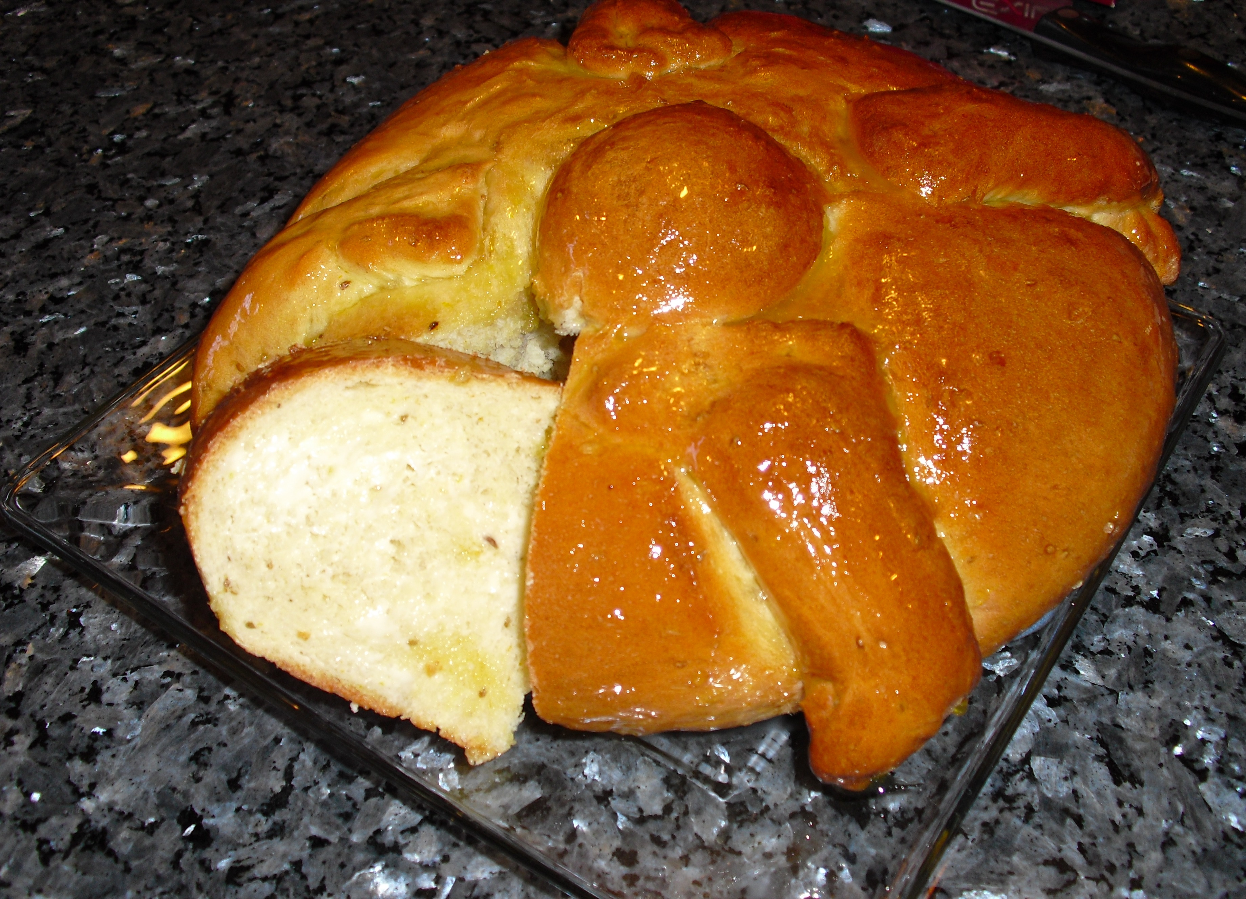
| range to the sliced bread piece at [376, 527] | 11.7in. |
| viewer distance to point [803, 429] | 10.7in. |
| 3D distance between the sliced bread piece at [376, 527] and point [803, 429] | 4.1in. |
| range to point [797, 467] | 10.6in. |
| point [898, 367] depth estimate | 11.4in. |
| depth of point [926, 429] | 11.3in. |
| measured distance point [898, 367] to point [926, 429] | 0.6in. |
